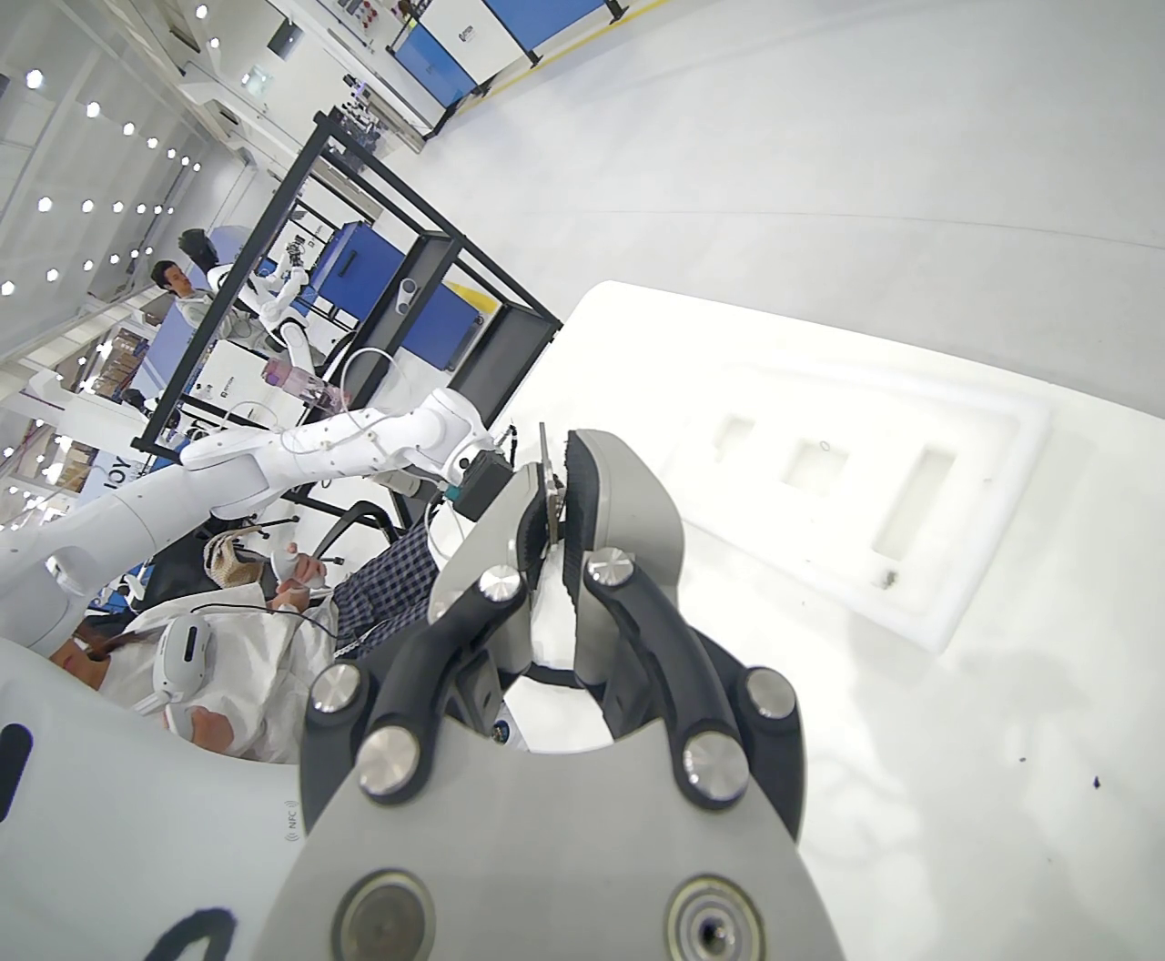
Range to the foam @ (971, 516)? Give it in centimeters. Around 31.1 cm.
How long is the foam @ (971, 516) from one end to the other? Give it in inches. It's 12.5 in long.
